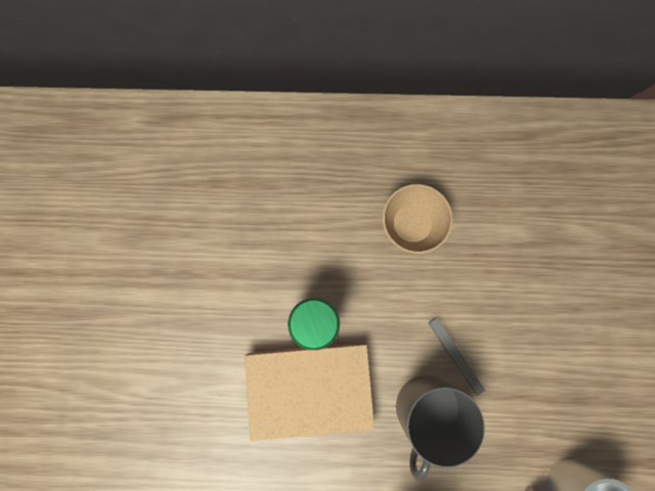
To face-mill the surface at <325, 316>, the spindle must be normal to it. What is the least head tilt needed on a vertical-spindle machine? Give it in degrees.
0
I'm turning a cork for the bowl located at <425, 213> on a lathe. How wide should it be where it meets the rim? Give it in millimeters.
95
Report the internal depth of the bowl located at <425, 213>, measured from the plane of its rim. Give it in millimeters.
40
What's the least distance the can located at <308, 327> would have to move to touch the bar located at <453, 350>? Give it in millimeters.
134
